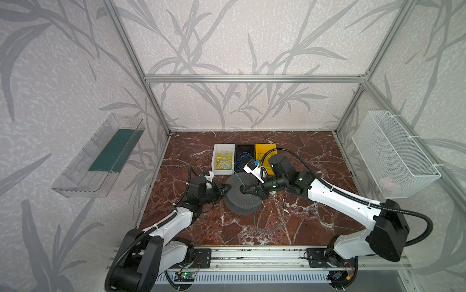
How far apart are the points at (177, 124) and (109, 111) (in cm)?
49.6
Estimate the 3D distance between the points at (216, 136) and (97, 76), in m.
0.676
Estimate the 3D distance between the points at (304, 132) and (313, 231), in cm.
64.5
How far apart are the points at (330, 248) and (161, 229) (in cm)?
58.2
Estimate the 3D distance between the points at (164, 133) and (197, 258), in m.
0.832
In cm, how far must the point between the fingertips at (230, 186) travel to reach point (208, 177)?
11.7
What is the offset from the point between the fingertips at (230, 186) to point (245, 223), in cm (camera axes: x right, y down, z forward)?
7.5, 17.1, -1.5
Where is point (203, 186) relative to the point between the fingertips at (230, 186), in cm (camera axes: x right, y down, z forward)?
-8.8, -3.7, -16.7
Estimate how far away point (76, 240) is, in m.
0.608
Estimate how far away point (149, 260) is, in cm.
41.4
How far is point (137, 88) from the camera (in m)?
0.941
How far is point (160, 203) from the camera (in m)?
0.913
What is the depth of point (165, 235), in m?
0.480
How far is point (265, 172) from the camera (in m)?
0.671
